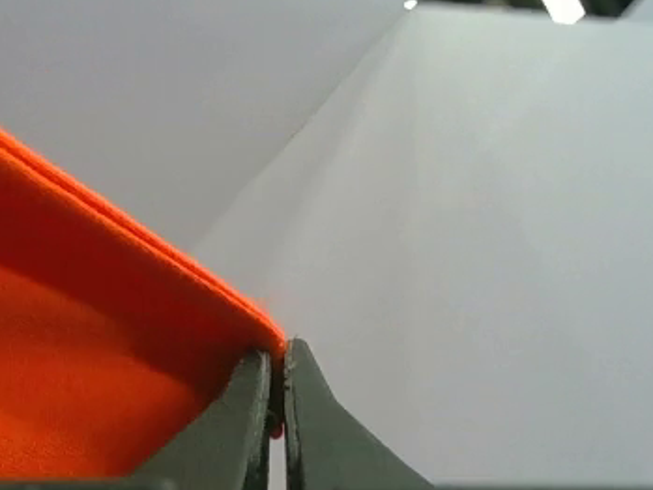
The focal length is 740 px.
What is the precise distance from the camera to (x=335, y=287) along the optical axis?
1.117ft

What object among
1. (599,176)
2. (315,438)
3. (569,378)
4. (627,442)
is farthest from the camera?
(599,176)

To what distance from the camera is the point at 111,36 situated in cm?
32.0

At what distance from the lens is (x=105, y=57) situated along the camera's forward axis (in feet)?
1.058

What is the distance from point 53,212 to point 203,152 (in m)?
0.272

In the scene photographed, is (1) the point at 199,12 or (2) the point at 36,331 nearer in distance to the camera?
(2) the point at 36,331

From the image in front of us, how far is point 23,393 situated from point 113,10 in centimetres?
24.1

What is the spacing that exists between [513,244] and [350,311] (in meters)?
0.077

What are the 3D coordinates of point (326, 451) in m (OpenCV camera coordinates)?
(0.000, 0.025, 0.088)

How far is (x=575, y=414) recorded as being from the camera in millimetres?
256

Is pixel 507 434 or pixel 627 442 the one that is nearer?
pixel 627 442

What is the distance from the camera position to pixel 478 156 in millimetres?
324

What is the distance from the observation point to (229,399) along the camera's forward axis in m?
0.108

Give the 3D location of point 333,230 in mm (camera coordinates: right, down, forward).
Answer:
(3, -7, 355)

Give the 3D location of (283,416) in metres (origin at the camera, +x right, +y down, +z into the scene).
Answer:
(-0.006, 0.024, 0.101)

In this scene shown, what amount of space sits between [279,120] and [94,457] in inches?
10.97

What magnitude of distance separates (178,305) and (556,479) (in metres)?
0.172

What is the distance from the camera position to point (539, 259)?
28.9 cm

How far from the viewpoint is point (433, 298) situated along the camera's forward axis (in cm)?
30.8

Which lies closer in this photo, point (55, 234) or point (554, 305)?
point (55, 234)

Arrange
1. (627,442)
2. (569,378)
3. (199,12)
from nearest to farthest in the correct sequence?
(627,442), (569,378), (199,12)

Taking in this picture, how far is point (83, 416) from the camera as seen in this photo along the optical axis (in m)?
0.123
